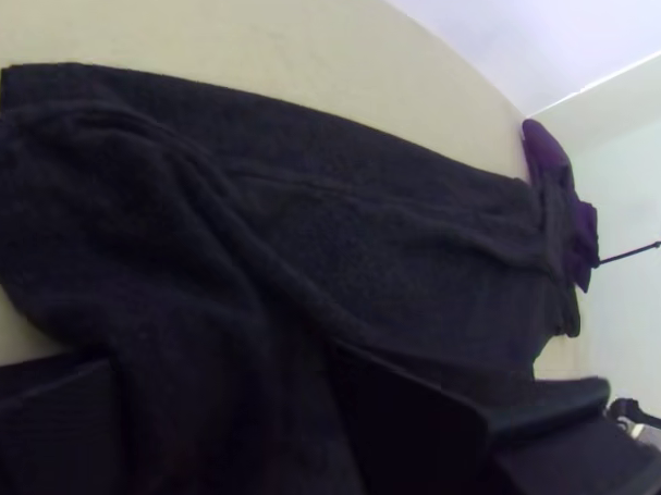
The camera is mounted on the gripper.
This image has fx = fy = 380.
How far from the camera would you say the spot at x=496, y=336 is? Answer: 263 millimetres from the camera.
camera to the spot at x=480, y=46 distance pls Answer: 674 millimetres or so.
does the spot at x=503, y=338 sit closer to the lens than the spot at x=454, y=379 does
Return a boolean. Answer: False
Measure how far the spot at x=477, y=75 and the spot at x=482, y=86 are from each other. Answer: It comes to 18 millimetres.
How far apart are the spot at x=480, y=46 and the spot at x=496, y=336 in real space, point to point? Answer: Best guess: 669 millimetres.
